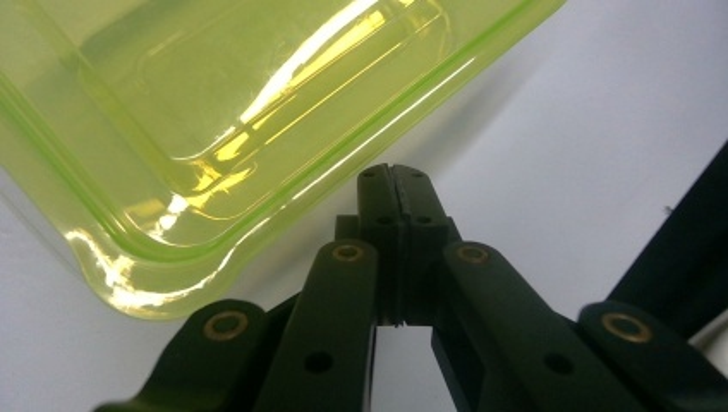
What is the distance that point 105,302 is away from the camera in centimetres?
11.9

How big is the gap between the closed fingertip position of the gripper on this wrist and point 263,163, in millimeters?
49

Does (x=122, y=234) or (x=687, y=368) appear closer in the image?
(x=687, y=368)

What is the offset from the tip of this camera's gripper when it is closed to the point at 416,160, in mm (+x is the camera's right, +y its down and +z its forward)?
(15, -13, 34)

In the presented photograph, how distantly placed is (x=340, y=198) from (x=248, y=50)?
0.215ft

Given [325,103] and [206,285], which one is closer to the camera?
[206,285]

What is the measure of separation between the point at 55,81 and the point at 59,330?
0.082 metres

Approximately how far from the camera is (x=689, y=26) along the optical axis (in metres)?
0.171

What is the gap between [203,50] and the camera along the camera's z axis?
134 millimetres

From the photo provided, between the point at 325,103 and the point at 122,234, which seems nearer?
the point at 122,234

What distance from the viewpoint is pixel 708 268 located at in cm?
15.6

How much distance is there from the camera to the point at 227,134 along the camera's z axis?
0.432ft

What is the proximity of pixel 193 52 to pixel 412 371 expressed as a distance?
5.48 inches

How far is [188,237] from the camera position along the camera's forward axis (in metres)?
0.113

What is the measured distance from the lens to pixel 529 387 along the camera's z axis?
0.153ft

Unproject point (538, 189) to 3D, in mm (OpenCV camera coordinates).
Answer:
(69, -7, 148)

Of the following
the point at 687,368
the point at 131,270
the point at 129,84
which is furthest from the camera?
the point at 129,84

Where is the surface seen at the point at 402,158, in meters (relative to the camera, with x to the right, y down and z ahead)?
(0.014, -0.018, 0.140)

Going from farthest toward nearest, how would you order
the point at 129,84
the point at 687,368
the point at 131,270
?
the point at 129,84
the point at 131,270
the point at 687,368

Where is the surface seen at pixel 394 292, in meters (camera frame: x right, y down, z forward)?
(0.007, 0.020, 0.085)

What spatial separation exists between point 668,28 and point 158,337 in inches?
9.59

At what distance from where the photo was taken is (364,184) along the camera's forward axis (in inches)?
3.92

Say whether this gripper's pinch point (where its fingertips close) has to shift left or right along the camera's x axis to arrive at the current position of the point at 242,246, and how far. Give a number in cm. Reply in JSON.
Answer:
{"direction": "left", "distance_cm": 4.3}

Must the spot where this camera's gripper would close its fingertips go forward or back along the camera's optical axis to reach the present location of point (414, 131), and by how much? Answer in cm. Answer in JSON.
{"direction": "forward", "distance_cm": 3.5}

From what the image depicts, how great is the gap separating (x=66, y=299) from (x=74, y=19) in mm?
95

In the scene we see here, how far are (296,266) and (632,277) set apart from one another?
0.442 ft

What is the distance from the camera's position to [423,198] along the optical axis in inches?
3.66
